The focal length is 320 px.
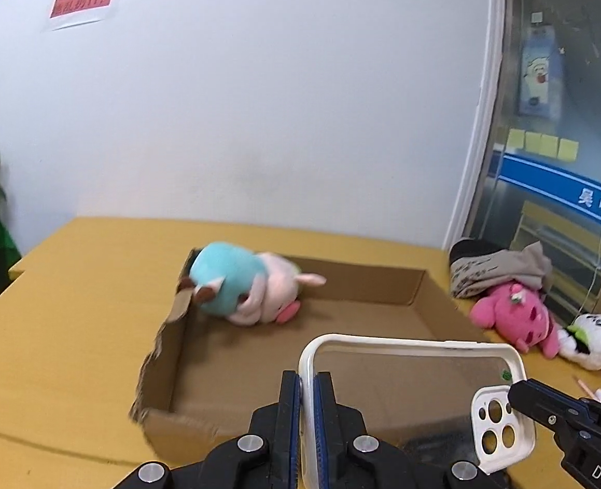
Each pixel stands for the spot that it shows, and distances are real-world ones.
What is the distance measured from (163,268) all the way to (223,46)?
647mm

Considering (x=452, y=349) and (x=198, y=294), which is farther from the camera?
(x=198, y=294)

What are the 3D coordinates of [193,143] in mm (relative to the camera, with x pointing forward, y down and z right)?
(863, -302, -307)

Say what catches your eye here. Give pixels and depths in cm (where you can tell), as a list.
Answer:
- pink plush (512, 315): 53.8 cm
- open cardboard box (370, 321): 54.3 cm
- white plush (590, 335)

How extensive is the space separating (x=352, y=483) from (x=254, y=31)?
39.39 inches

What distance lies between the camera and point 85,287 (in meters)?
0.487

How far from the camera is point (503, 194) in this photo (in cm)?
102.2

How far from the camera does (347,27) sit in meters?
0.811

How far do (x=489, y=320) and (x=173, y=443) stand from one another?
25.44 inches

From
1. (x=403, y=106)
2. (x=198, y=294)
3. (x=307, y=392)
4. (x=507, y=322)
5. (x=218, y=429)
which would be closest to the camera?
(x=307, y=392)

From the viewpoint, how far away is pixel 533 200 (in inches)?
34.54

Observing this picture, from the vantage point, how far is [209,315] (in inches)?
18.44

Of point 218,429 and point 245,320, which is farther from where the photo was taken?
point 245,320

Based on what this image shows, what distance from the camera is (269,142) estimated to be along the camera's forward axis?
909 millimetres

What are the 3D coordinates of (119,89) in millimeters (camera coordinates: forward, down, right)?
(748, -478, -521)

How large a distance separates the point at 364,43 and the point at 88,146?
2.904ft

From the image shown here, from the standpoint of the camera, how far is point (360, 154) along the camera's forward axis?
97.3cm

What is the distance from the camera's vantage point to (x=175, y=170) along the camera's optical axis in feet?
2.885
